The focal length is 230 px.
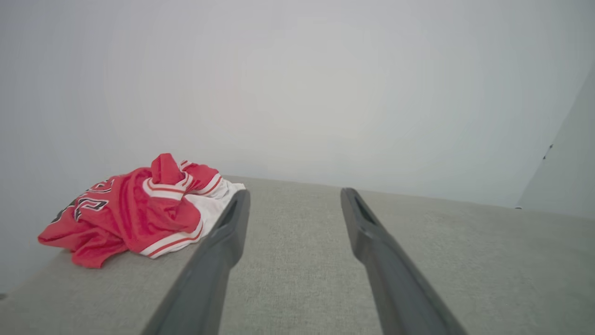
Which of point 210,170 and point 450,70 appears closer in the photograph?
point 210,170

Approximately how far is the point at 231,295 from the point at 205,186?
0.642 ft

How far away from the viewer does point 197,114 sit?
57.4 centimetres

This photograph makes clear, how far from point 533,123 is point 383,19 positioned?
18.84 inches

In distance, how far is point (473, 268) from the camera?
28.0 centimetres

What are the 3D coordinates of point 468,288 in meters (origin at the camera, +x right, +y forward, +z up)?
(0.199, 0.255, -0.149)

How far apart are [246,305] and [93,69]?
64.2 centimetres

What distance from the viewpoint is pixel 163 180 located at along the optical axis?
0.326 meters

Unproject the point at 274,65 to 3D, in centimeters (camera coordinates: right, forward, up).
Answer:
(-5.1, 52.1, 21.8)

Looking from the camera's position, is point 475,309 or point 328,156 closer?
point 475,309

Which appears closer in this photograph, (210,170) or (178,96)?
(210,170)

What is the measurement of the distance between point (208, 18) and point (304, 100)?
27.3cm

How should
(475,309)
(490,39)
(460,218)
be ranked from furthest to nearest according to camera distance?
(490,39) > (460,218) > (475,309)

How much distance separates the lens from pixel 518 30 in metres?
0.478

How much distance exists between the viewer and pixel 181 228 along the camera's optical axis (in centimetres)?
28.3

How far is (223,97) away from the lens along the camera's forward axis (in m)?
0.555

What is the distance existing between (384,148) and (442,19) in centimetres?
30.9

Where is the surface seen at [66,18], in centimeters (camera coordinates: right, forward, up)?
(-51.4, 47.2, 31.7)

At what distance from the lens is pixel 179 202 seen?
0.291m

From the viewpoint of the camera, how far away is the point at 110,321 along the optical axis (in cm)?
21.0

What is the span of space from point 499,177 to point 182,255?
79.0 cm

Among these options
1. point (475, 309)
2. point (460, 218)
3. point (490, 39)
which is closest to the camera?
point (475, 309)

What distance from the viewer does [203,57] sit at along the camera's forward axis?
51.7 centimetres
